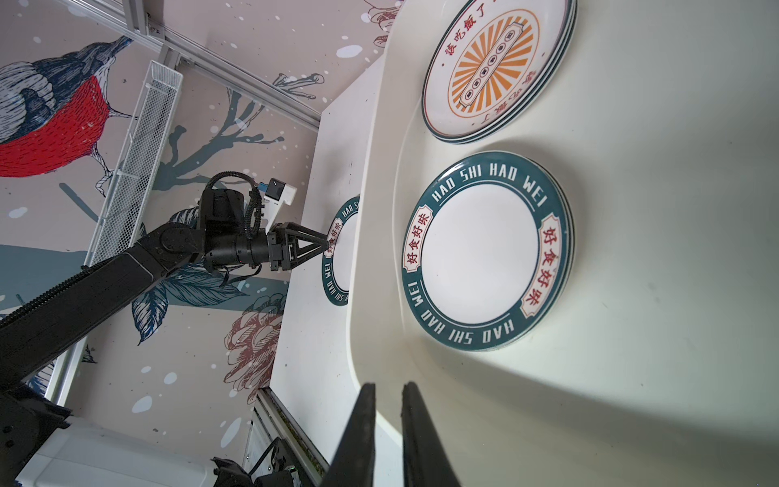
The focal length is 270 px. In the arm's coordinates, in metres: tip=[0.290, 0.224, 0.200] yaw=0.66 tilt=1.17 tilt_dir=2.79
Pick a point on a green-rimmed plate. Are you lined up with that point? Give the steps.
Green-rimmed plate: pixel (485, 248)
Going straight down, the gripper lands at: (580, 382)
Error right in the picture ~ -0.046 m
Error up in the picture ~ 0.108 m
Picture right, in the arm's axes = (cos(yaw), sin(yaw)) = (cos(0.66), sin(0.66)) = (0.790, 0.613)
Picture up, in the arm's axes = (-sin(yaw), cos(yaw)) = (-0.613, 0.790)
Move = error right * picture right + error up * picture up = -0.046 * (0.790, 0.613) + 0.108 * (-0.613, 0.790) = (-0.103, 0.057) m
Goal = tip + move = (0.290, 0.224) + (-0.103, 0.057) = (0.187, 0.281) m
Distance to move = sqrt((-0.103)**2 + 0.057**2) = 0.118 m
Lined up (within 0.02 m)? 0.118 >= 0.02, so no
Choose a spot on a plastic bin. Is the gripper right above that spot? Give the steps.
Plastic bin: pixel (631, 252)
Going straight down, the gripper lands at: (580, 382)
Error right in the picture ~ 0.053 m
Error up in the picture ~ 0.075 m
Picture right, in the arm's axes = (cos(yaw), sin(yaw)) = (cos(0.66), sin(0.66)) = (0.790, 0.613)
Picture up, in the arm's axes = (-sin(yaw), cos(yaw)) = (-0.613, 0.790)
Move = error right * picture right + error up * picture up = 0.053 * (0.790, 0.613) + 0.075 * (-0.613, 0.790) = (-0.004, 0.092) m
Goal = tip + move = (0.290, 0.224) + (-0.004, 0.092) = (0.286, 0.316) m
Distance to move = sqrt((-0.004)**2 + 0.092**2) = 0.092 m
Lined up (within 0.02 m)? 0.092 >= 0.02, so no
